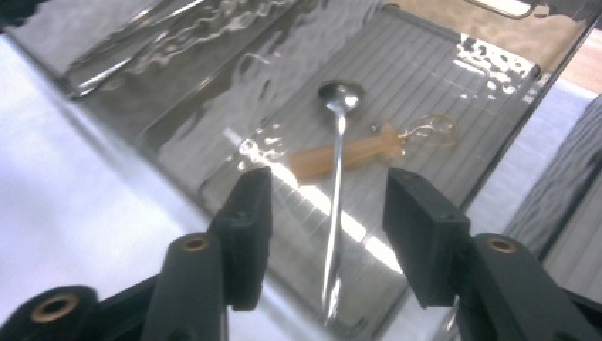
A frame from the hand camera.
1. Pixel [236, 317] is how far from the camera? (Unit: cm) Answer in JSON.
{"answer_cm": 19.4}
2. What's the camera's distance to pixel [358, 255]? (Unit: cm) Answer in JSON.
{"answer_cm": 20.0}
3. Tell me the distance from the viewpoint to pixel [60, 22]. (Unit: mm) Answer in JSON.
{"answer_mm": 280}
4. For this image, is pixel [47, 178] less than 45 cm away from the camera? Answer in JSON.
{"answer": true}
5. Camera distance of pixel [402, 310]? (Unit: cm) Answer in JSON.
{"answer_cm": 18.6}
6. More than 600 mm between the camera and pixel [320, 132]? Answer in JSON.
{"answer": false}
